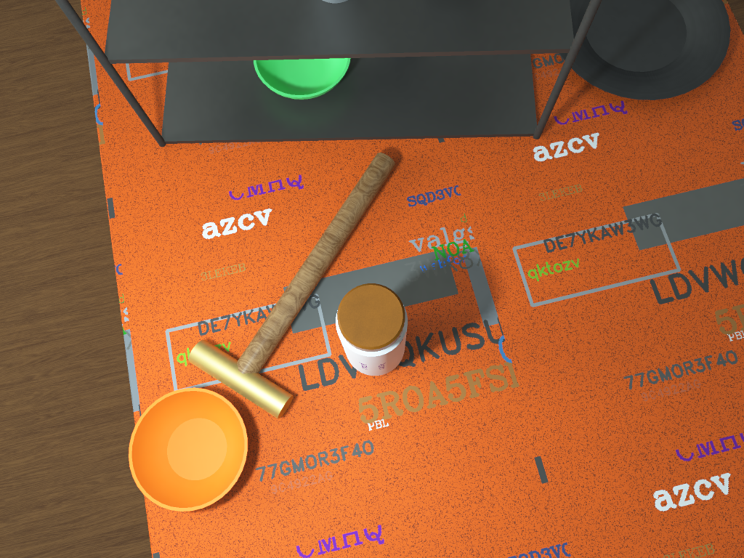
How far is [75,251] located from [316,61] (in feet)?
2.850

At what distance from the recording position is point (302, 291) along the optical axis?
2.167 ft

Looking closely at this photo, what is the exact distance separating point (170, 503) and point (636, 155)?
2.006 ft

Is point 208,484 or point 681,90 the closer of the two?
point 208,484

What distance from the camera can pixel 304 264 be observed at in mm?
670

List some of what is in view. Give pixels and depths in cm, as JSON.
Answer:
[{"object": "hammer", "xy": [290, 302], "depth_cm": 65.6}, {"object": "bowl", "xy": [188, 449], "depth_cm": 63.8}]

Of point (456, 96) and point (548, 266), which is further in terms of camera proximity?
point (456, 96)

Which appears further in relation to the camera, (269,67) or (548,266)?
(269,67)

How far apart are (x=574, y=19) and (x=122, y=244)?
1.926ft

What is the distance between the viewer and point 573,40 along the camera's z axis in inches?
22.35

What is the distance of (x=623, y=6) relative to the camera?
77.1 centimetres

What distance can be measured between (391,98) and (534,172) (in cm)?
18.5

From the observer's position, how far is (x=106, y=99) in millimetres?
760

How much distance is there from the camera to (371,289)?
53.4cm

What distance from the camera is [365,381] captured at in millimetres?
656

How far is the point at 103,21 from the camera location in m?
0.791

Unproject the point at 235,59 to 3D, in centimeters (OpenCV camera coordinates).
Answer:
(-12.6, -20.3, 58.8)

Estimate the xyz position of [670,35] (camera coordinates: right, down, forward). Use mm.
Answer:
(355, -289, 758)
